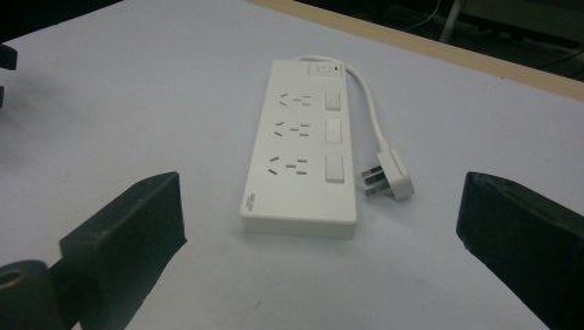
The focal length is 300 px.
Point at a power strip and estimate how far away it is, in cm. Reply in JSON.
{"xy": [299, 202], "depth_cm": 22.4}
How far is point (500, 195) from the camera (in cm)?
7.6
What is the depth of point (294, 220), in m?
0.216
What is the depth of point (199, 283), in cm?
20.8
